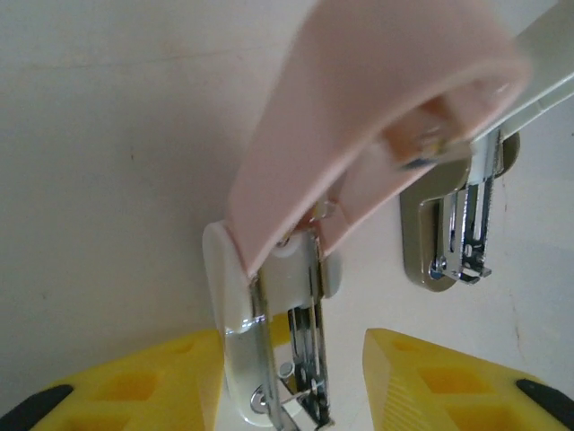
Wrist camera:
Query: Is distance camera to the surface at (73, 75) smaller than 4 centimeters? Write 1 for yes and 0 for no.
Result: 0
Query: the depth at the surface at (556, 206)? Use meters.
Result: 0.181 meters
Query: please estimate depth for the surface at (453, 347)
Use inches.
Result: 6.2 inches
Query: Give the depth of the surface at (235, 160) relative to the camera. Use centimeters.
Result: 9.1 centimeters
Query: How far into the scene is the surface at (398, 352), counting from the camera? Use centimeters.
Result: 7.5 centimeters
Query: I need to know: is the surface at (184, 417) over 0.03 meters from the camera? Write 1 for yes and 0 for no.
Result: 1
